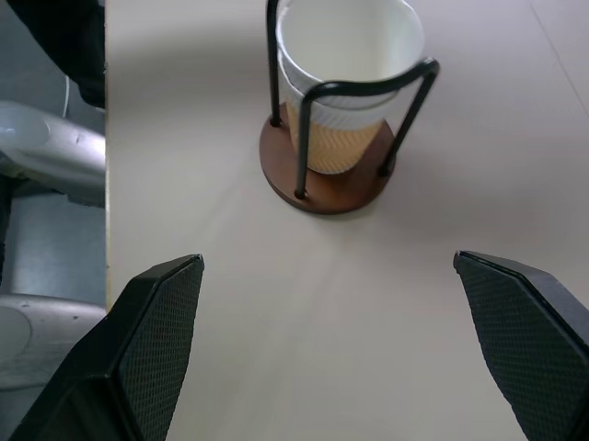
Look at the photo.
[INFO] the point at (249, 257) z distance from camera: 26.4 centimetres
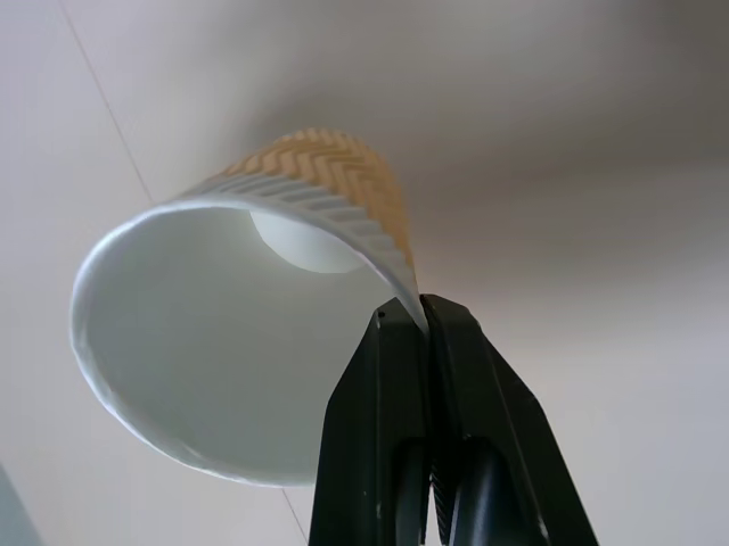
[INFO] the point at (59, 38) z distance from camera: 25.2 centimetres
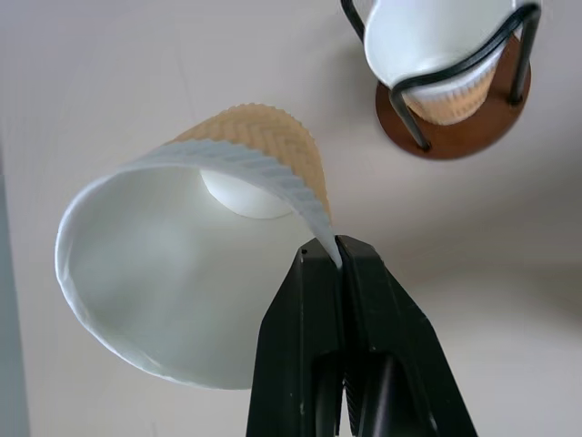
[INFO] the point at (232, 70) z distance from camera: 36.1 centimetres
